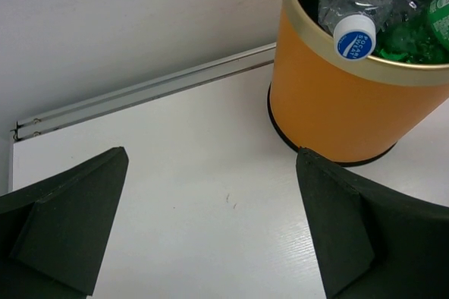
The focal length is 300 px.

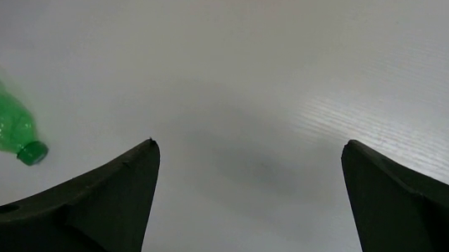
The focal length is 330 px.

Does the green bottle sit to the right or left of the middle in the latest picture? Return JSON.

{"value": "left"}

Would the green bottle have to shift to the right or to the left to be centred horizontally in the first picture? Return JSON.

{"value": "left"}

